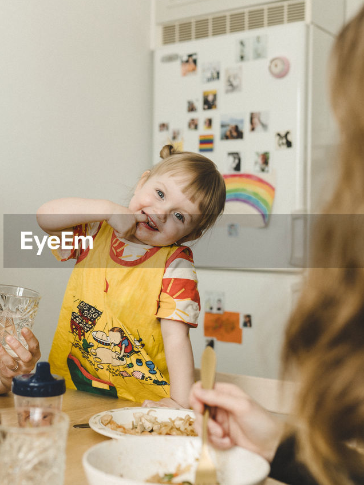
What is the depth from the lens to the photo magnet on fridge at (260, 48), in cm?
258.0
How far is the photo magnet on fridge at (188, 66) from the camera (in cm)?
281.4
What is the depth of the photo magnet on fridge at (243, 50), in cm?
263.7
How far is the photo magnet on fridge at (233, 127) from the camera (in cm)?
268.4
